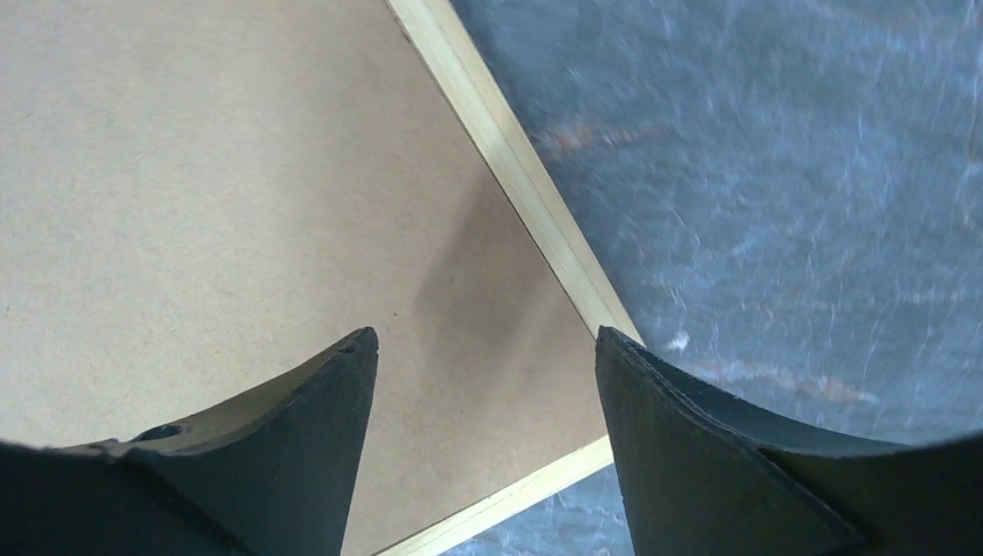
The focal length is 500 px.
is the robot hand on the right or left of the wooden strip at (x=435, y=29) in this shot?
right
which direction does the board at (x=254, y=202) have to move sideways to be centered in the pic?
right
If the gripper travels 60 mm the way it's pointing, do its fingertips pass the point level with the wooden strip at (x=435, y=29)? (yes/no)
No
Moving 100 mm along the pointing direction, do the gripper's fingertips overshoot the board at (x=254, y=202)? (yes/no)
Yes
